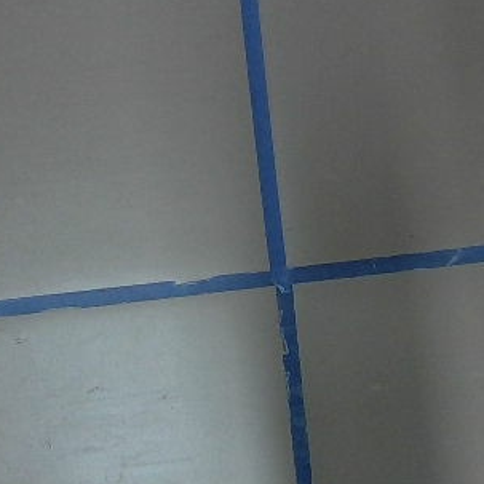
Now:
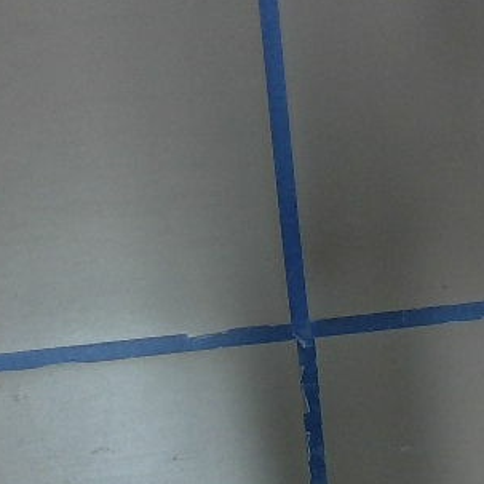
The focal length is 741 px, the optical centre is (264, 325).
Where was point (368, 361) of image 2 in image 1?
[341, 306]
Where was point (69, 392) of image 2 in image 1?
[67, 335]
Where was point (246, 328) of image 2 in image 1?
[229, 275]
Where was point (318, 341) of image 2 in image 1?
[295, 287]
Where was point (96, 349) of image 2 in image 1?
[91, 295]
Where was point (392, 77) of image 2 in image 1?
[360, 42]
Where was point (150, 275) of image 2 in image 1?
[140, 227]
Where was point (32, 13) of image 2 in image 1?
out of view
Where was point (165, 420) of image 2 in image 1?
[155, 362]
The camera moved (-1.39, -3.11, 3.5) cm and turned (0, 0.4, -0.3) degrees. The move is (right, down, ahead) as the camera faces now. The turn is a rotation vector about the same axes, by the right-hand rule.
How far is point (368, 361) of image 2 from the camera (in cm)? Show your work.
In image 1: (341, 306)
Lens distortion: small
With the camera's turn undone = (341, 306) rotated by (0, -0.4, 0.3) degrees = (336, 306)
Parallax in y = 306 - 361 = -55 px
Pixels from centre = 306 - 325 = -19 px
Depth = (focal length × move down - pixels from centre × move ahead) / parallax = (741 × (-3.11) - (-19) × 3.5) / (-55) = (-2304.51 - (-66.5)) / (-55) = -2238.01 / (-55) = 40.7 cm
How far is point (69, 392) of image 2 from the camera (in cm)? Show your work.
In image 1: (67, 335)
Lens distortion: small
With the camera's turn undone = (67, 335) rotated by (0, -0.4, 0.3) degrees = (61, 334)
Parallax in y = 334 - 392 = -58 px
Pixels from centre = 334 - 325 = 9 px
Depth = (focal length × move down - pixels from centre × move ahead) / parallax = (741 × (-3.11) - 9 × 3.5) / (-58) = (-2304.51 - 31.5) / (-58) = -2336.01 / (-58) = 40.3 cm
